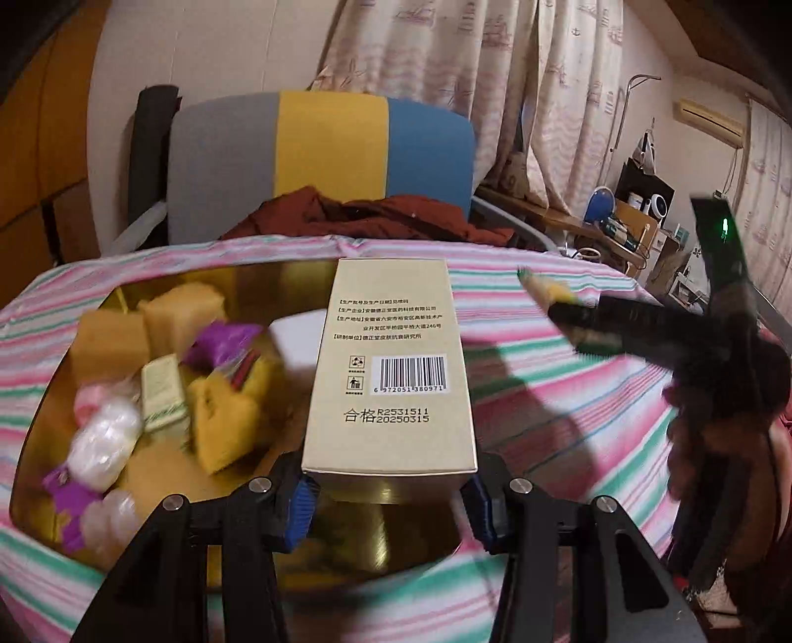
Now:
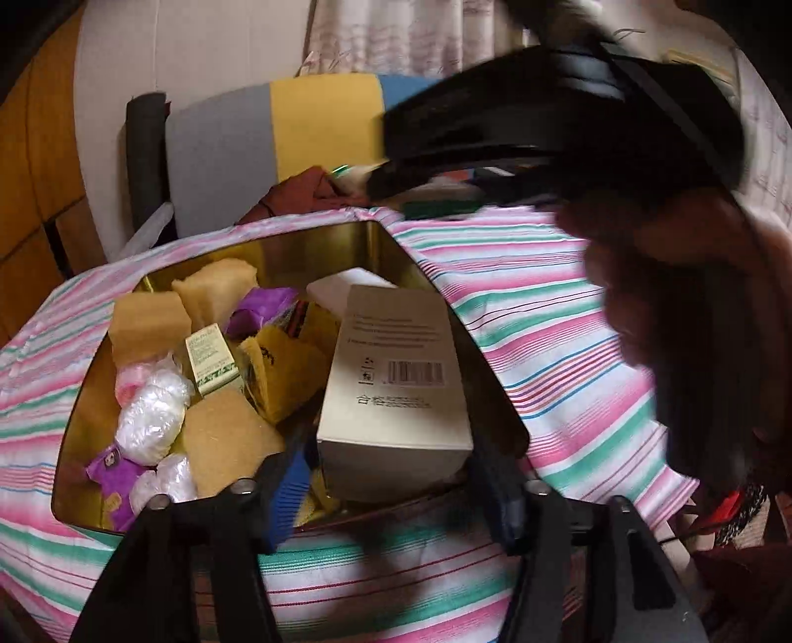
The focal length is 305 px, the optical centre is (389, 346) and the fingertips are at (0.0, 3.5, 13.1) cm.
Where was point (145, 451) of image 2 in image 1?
[94, 478]
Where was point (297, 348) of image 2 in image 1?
[238, 402]
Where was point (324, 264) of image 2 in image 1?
[295, 300]
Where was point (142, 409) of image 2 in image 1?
[94, 435]
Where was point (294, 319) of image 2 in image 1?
[241, 371]
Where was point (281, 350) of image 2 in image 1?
[224, 400]
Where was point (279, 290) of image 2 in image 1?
[240, 327]
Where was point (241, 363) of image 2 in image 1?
[189, 405]
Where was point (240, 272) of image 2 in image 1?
[205, 302]
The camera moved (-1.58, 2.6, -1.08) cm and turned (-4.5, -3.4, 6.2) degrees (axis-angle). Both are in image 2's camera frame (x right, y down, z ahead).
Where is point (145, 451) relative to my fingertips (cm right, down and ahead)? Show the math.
In image 1: (94, 478)
Lens distortion: too large to triangulate
Depth ~ 12.3 cm
Right of the camera ~ -13.7 cm
Down from the camera ~ 5.9 cm
From the fingertips = (right, down, depth) - fingertips = (-13.7, 5.9, 12.3) - (0.0, 3.5, 13.1) = (-13.7, 2.4, -0.8) cm
Would the fingertips close on that exact spot? no
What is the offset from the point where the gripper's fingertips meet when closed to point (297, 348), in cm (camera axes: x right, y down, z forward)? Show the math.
In image 1: (238, 402)
Lens distortion: too large to triangulate
Depth ~ 17.3 cm
Right of the camera ~ -5.4 cm
Down from the camera ~ 0.1 cm
From the fingertips = (right, down, depth) - fingertips = (-5.4, 0.1, 17.3) - (0.0, 3.5, 13.1) = (-5.4, -3.4, 4.2) cm
Would the fingertips close on that exact spot? no
